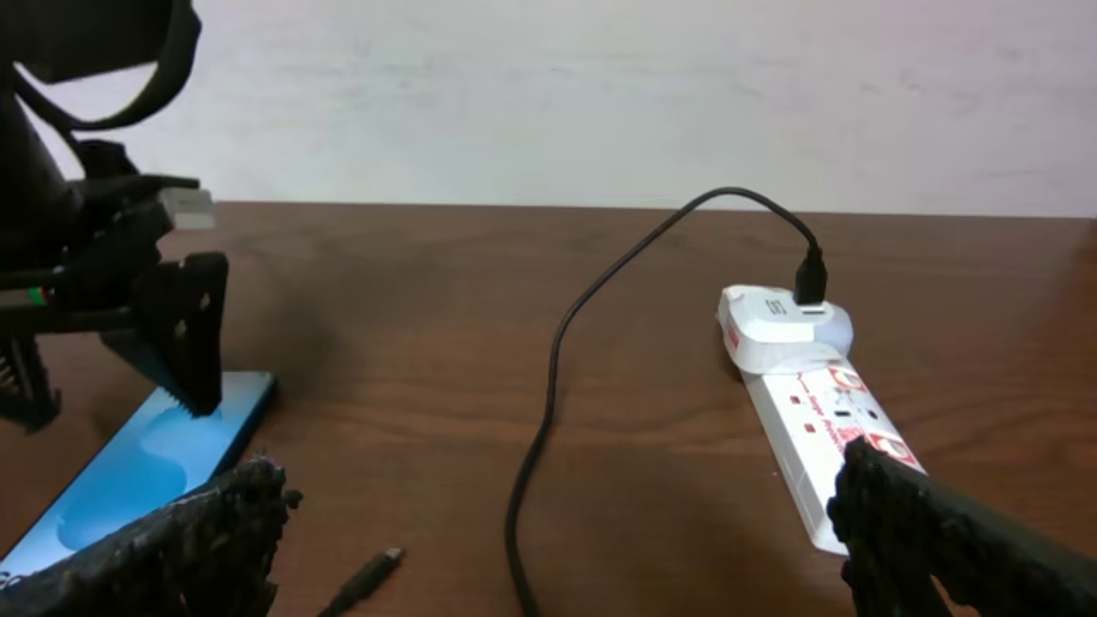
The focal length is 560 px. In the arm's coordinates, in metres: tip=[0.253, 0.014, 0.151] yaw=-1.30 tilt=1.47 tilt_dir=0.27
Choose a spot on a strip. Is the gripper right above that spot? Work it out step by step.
Strip: at (825, 419)
Where the gripper would land: below the picture
Offset right in the picture ~ 0.147 m
Offset up in the picture ~ 0.160 m
Picture right, in the arm's axes = (cos(yaw), sin(yaw)) = (cos(-1.30), sin(-1.30)) = (0.267, -0.964)
Picture up, in the arm's axes = (-sin(yaw), cos(yaw)) = (0.964, 0.267)
Move = offset right * picture right + offset up * picture up = 0.147 * (0.267, -0.964) + 0.160 * (0.964, 0.267) = (0.193, -0.099) m
Goal = tip + move = (0.253, 0.014) + (0.193, -0.099) = (0.446, -0.085) m
Length of the move = sqrt(0.193**2 + (-0.099)**2) = 0.217 m
Lined up (within 0.02 m)? 0.217 >= 0.02, so no
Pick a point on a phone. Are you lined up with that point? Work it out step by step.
Phone: at (139, 453)
Where the gripper would land: below the picture
Offset right in the picture ~ -0.225 m
Offset up in the picture ~ 0.156 m
Picture right, in the arm's axes = (cos(yaw), sin(yaw)) = (cos(-1.30), sin(-1.30)) = (0.267, -0.964)
Picture up, in the arm's axes = (-sin(yaw), cos(yaw)) = (0.964, 0.267)
Move = offset right * picture right + offset up * picture up = -0.225 * (0.267, -0.964) + 0.156 * (0.964, 0.267) = (0.090, 0.259) m
Goal = tip + move = (0.253, 0.014) + (0.090, 0.259) = (0.343, 0.273) m
Length of the move = sqrt(0.090**2 + 0.259**2) = 0.274 m
Lined up (within 0.02 m)? 0.274 >= 0.02, so no
